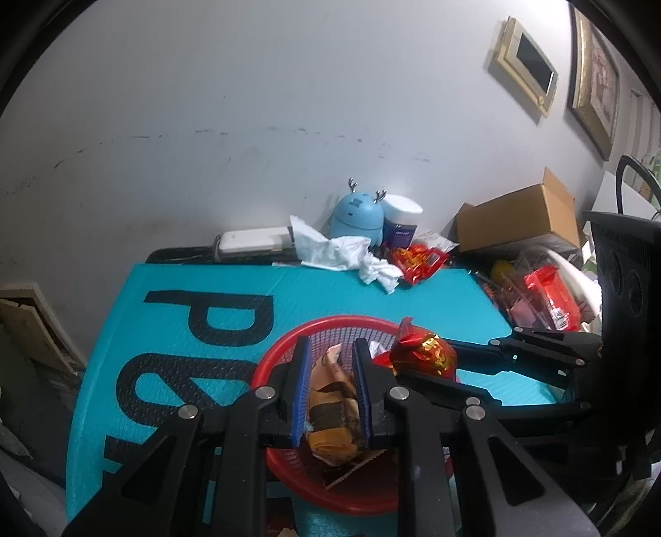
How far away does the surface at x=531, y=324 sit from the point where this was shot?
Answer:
13.0 inches
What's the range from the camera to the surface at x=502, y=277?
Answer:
16.4 inches
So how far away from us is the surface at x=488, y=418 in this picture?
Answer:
2.4 inches
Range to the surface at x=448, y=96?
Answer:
13.1 inches
